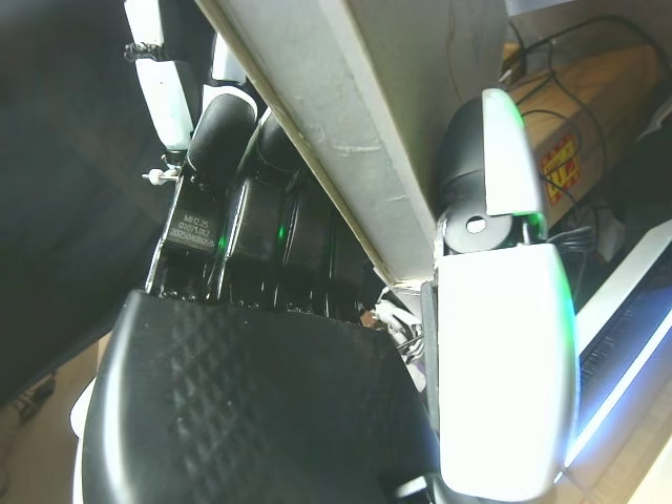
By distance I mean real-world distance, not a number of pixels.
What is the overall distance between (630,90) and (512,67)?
0.320 m

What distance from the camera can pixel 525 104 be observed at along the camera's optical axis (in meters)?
0.755

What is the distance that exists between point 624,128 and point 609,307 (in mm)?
399

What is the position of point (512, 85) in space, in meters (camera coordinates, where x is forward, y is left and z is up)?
(0.875, -0.424, 0.490)

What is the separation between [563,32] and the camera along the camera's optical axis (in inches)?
33.04

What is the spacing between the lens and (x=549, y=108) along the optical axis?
693 millimetres

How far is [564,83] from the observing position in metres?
0.751

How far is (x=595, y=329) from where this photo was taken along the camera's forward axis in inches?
22.93

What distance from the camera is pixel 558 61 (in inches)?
34.31

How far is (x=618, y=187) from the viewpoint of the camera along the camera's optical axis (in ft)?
2.519

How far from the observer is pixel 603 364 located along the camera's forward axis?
0.522m

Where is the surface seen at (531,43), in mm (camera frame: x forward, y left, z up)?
(906, -495, 625)

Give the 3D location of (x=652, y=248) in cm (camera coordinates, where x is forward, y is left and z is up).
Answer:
(68.1, -61.6, 5.8)

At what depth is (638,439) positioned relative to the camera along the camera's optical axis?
1.392 ft

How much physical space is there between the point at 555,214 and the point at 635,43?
1.545 ft
